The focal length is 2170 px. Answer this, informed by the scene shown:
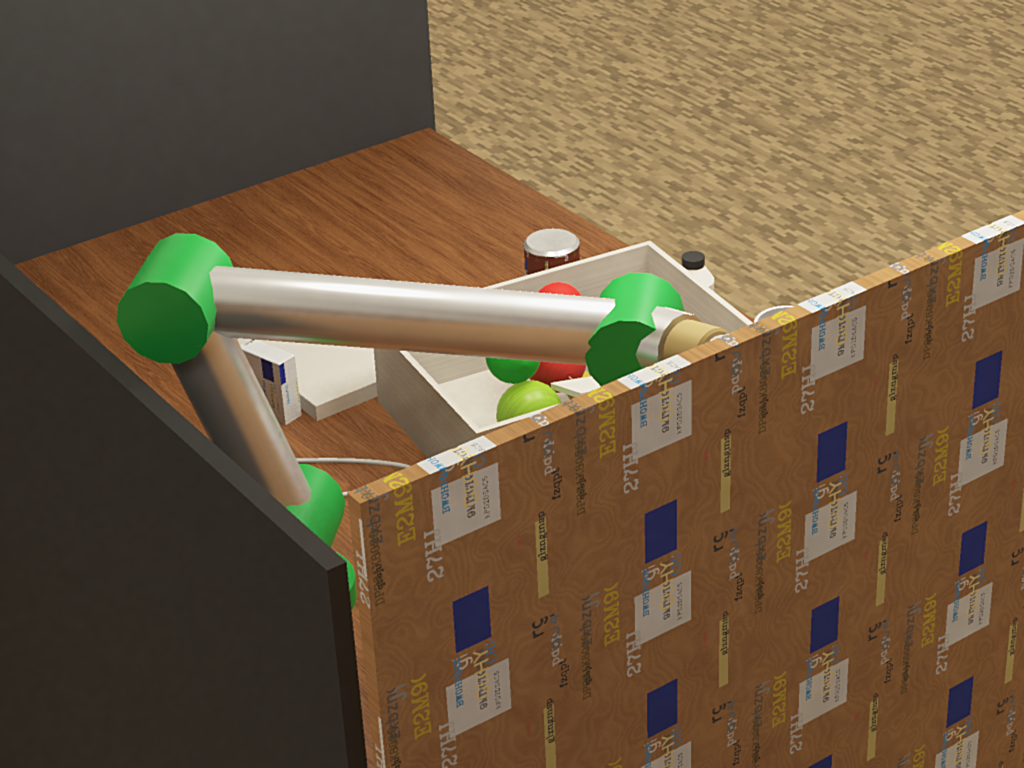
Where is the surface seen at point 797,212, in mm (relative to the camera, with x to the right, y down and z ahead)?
(611, -367, 4637)

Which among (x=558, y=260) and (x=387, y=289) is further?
(x=558, y=260)

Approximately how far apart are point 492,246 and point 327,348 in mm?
376

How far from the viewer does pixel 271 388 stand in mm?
2700

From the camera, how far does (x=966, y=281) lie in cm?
211.3

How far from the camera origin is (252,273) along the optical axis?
2214mm

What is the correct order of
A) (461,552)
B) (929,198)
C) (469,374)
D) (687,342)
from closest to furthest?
(461,552), (687,342), (469,374), (929,198)

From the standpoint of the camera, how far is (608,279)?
2826 mm

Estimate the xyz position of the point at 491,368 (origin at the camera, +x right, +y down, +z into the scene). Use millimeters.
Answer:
(-25, -19, 2603)

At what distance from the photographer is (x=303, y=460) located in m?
2.64

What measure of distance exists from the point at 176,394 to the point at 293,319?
2.044ft

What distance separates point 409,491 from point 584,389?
2.738ft

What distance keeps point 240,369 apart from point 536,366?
481 mm

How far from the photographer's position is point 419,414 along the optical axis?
262.3cm

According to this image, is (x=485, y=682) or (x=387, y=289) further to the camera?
(x=387, y=289)

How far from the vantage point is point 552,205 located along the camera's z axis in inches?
126.00

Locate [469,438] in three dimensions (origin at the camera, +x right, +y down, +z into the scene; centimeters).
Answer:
(-4.9, 6.3, 248.7)

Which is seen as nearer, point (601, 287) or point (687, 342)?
point (687, 342)

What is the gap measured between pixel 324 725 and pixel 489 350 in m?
0.46

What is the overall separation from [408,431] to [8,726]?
0.80 metres

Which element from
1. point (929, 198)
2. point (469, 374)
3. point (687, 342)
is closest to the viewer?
point (687, 342)

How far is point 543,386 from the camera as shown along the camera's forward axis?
2.62m

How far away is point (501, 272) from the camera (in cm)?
303.2
